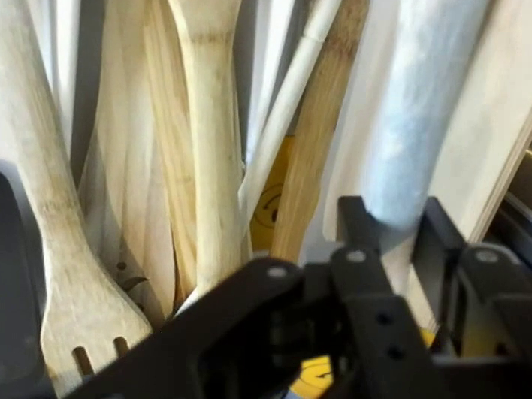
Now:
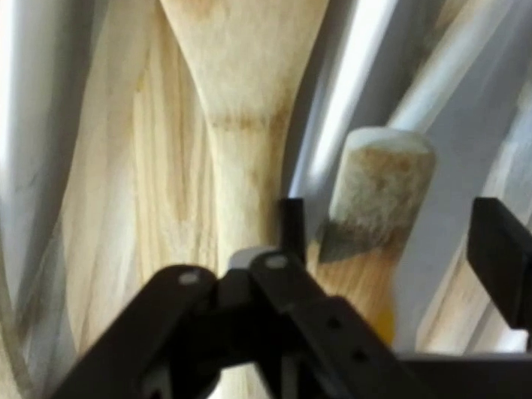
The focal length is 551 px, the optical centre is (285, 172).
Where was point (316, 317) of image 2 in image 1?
on the gripper
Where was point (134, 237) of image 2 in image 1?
[153, 131]
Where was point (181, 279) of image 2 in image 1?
on the gripper
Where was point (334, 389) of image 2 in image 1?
on the gripper
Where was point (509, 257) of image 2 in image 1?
on the gripper
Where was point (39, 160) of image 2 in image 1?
[79, 87]
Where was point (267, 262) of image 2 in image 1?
on the gripper
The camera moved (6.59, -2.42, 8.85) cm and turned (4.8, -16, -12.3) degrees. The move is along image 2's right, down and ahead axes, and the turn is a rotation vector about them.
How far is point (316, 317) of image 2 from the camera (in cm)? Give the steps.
Same point in image 1: it moves with the camera, so can't triangulate
Estimated depth ≈ 9.7 cm
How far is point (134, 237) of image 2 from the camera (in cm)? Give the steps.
Same point in image 1: (153, 131)
Lens distortion: small
Without the rotation = (153, 131) rotated by (-4.8, 16, 12.3) degrees = (315, 168)
Disparity in x = 315 - 134 = 181 px
Pixels from centre = 315 - 285 = 30 px
Depth = (focal length × move right - pixels from centre × move ahead) / disparity = (551 × 6.59 - 30 × 8.85) / 181 = (3631.09 - 265.5) / 181 = 3365.59 / 181 = 18.6 cm
